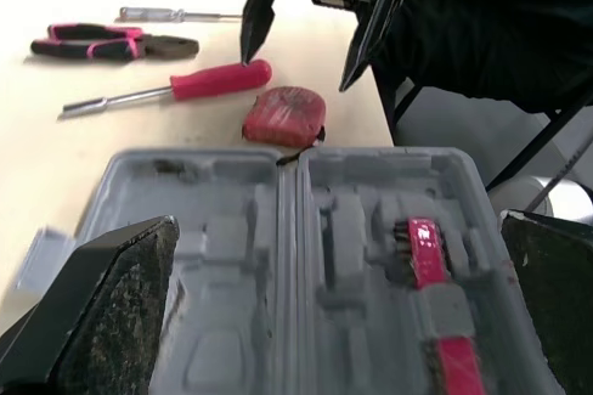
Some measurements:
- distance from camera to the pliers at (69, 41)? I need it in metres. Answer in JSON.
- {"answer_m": 0.441}
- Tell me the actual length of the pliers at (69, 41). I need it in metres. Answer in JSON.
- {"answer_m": 0.151}
